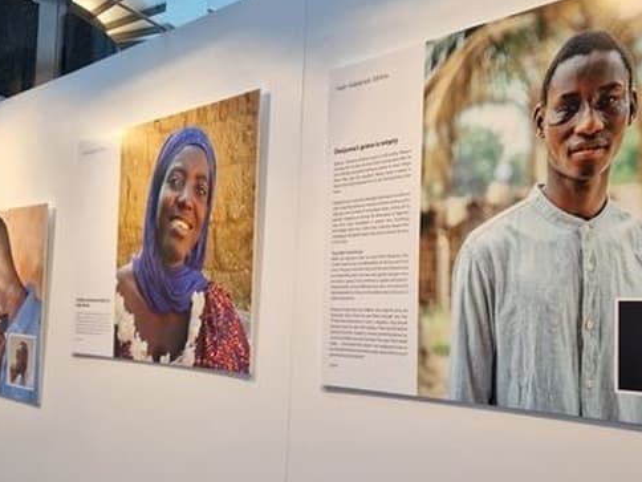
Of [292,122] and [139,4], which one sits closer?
[292,122]

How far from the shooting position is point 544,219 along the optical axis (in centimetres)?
203

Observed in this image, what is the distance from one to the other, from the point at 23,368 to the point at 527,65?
310 cm

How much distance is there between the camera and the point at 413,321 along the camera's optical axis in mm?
2322

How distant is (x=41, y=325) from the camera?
4.20 metres

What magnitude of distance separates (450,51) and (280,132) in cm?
78

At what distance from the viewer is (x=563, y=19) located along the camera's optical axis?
203 centimetres

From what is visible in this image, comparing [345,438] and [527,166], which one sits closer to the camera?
[527,166]

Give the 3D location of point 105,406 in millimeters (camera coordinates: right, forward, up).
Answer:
(-878, 3689, -676)

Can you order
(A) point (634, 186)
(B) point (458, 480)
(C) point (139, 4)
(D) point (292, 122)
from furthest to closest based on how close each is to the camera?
(C) point (139, 4) > (D) point (292, 122) > (B) point (458, 480) > (A) point (634, 186)

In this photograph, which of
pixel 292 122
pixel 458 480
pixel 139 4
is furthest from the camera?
pixel 139 4

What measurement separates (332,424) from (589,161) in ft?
3.67

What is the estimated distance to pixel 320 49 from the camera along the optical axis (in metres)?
2.81

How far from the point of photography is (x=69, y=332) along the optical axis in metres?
3.99

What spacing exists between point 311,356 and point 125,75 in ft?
5.71

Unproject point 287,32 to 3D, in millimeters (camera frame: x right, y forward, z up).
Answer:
(-111, 2963, 683)

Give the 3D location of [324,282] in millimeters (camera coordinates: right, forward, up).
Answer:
(10, 2668, -121)

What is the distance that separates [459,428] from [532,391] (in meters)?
0.26

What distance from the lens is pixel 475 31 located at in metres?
2.24

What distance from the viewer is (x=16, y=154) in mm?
4710

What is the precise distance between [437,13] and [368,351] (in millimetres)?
926

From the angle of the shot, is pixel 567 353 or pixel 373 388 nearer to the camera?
pixel 567 353

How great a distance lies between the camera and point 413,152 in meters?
2.37
